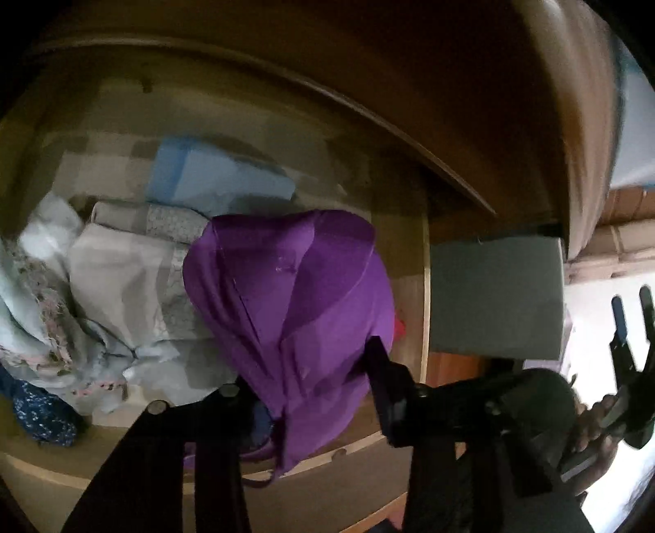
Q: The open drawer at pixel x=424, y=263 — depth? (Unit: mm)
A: 198 mm
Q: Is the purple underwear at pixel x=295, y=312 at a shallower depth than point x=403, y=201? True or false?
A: true
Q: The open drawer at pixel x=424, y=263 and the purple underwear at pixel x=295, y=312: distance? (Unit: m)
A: 0.142 m
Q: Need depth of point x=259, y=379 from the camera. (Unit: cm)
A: 8.3 cm
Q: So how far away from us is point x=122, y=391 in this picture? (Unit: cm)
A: 11.1 cm
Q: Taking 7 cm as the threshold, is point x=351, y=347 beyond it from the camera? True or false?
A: true
